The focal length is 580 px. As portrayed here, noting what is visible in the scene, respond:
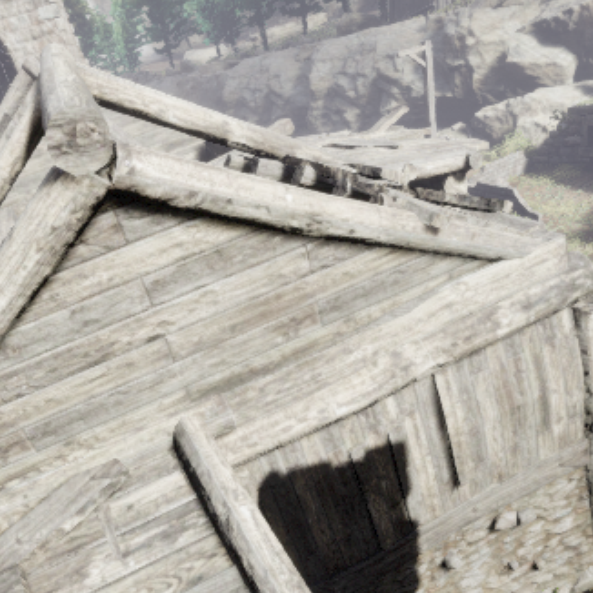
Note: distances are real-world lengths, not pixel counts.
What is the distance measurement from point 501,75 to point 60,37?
1850 centimetres

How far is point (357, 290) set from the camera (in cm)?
594

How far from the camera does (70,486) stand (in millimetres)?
4900

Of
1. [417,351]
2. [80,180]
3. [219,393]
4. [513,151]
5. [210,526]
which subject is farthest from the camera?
[513,151]

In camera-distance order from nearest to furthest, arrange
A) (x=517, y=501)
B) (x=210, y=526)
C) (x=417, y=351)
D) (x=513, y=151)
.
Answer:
1. (x=210, y=526)
2. (x=417, y=351)
3. (x=517, y=501)
4. (x=513, y=151)

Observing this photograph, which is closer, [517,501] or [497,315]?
[497,315]

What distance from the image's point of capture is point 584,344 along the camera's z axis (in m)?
7.29

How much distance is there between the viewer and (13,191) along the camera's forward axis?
1690cm

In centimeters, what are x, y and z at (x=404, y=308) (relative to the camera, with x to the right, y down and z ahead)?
(110, 17, 624)

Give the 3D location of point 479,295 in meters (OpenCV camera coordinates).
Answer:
(1.93, 0.04, 6.52)

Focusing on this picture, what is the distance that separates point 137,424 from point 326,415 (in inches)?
76.8

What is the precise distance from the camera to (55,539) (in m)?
4.59

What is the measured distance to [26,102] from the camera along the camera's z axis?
323 inches

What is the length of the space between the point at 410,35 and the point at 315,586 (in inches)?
1210

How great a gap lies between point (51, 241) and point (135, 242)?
2.28 feet

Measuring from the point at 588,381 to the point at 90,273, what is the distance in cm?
611

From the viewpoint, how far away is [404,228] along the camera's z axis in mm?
5793

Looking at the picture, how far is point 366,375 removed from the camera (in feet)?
20.1

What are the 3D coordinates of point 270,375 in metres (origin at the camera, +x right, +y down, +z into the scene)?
(-0.28, 0.82, 5.81)

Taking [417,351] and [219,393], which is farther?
[417,351]

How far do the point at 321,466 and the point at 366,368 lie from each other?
4.03 ft

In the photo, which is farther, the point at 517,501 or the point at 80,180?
the point at 517,501

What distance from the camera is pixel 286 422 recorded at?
5.90m
